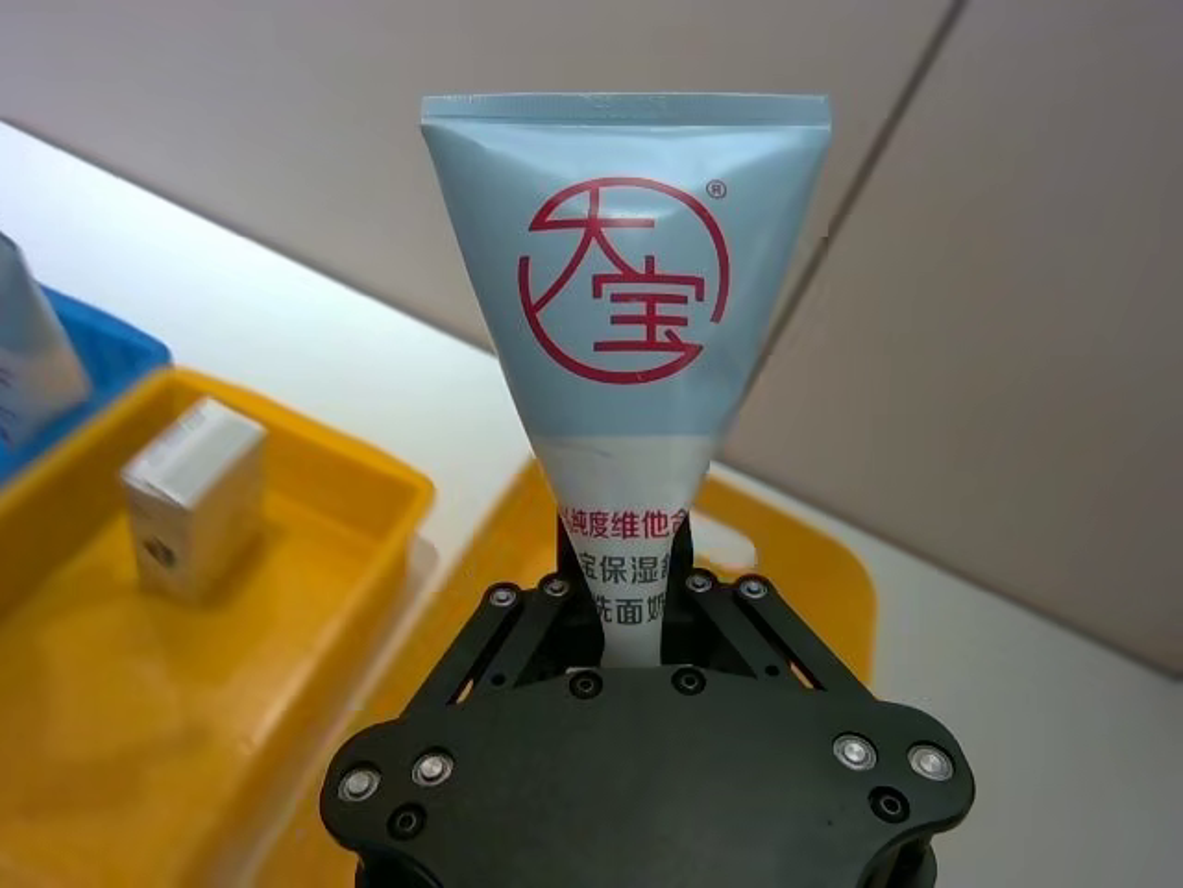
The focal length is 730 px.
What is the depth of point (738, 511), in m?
0.408
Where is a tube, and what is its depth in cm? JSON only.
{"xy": [625, 226], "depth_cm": 12.3}
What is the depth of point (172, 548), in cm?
35.0
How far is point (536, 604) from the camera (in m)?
0.149
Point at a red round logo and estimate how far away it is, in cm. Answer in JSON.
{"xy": [621, 313], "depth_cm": 12.7}
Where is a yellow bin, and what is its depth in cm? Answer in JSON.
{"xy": [161, 720], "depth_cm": 35.4}
